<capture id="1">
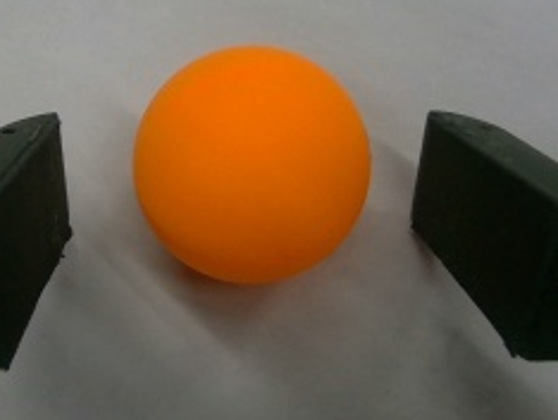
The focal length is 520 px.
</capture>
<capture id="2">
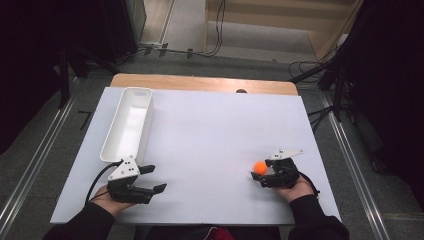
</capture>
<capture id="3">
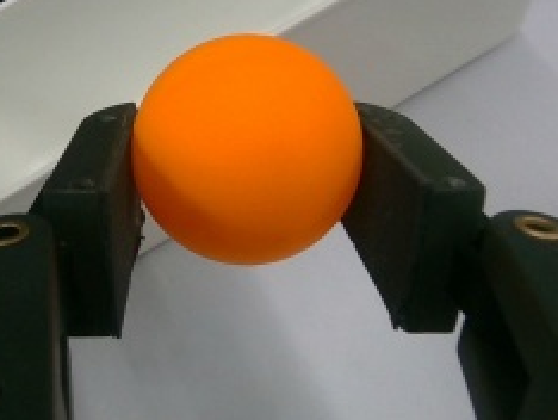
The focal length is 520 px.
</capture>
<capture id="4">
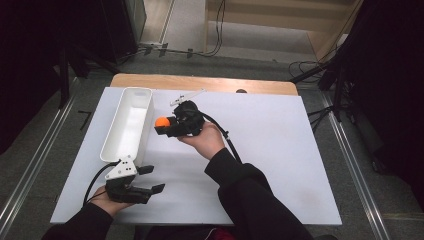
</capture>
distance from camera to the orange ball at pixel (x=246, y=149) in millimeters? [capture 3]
about 85mm
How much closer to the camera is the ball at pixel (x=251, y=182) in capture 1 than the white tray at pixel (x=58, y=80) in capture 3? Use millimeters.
190mm
